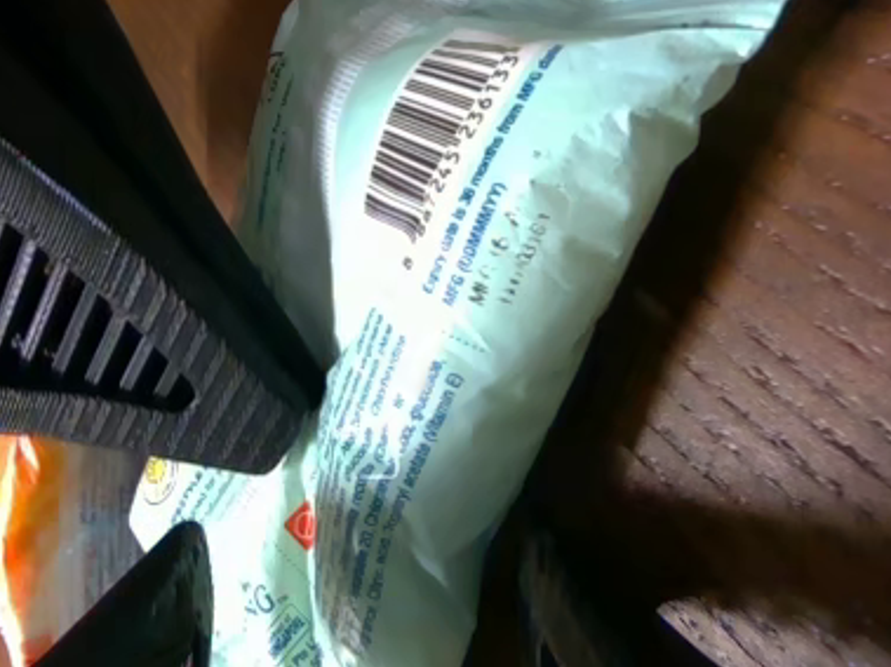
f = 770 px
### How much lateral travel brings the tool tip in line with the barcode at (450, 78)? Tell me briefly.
Roughly 11 millimetres right for the barcode at (450, 78).

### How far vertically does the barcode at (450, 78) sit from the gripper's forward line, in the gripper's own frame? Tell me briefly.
I'd say 58 millimetres up.

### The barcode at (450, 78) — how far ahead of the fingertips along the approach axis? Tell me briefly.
16 millimetres in the pointing direction.

